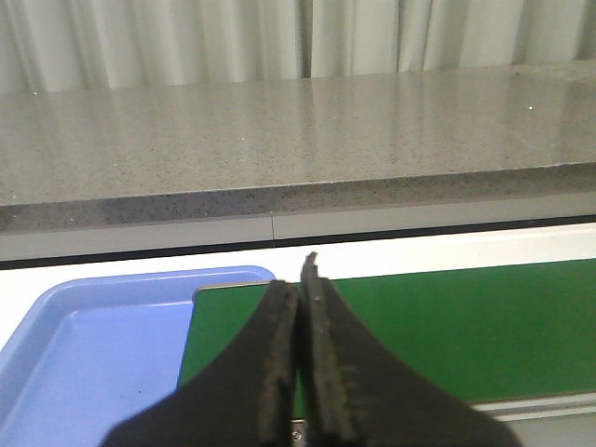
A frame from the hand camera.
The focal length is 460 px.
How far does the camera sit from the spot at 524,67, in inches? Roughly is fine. about 45 inches
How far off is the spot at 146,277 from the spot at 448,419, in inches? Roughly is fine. about 20 inches
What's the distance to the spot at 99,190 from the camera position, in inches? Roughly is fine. about 24 inches
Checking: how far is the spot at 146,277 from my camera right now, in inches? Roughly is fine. about 21 inches
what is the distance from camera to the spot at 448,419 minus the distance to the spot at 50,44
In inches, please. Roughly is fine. about -40 inches
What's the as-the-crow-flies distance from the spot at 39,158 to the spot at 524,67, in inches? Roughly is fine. about 43 inches
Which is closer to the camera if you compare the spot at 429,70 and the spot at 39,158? the spot at 39,158
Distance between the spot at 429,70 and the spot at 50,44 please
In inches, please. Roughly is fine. about 36 inches
